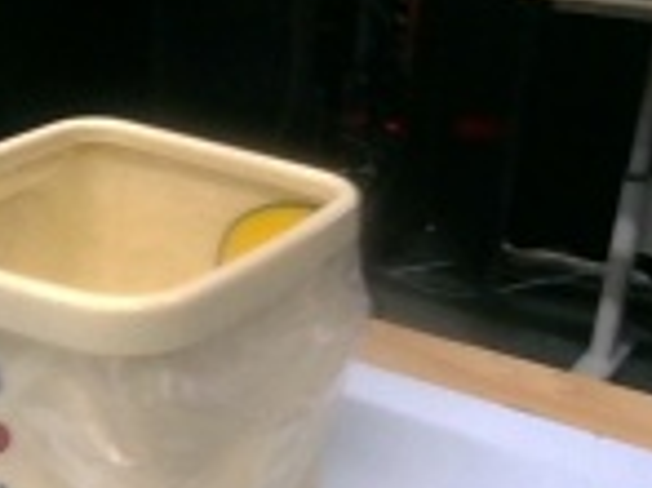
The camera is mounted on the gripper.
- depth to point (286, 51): 179.2 cm.
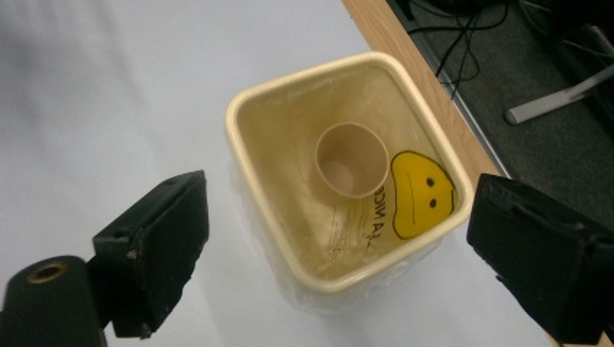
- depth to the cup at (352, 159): 35.5 cm.
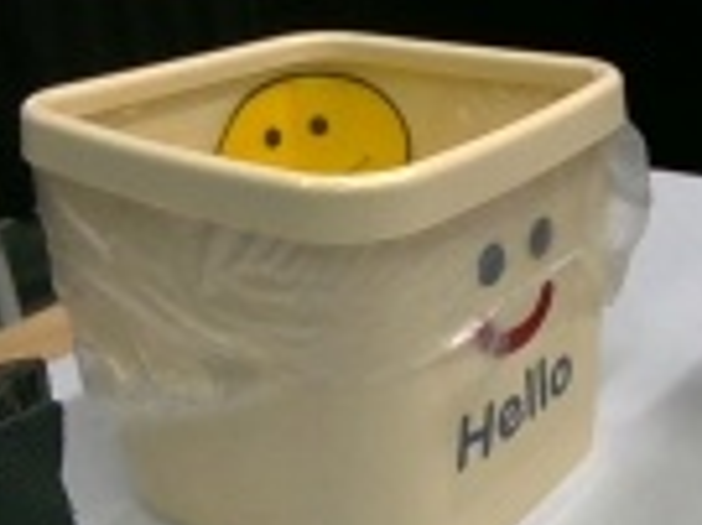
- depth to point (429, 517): 35.5 cm.
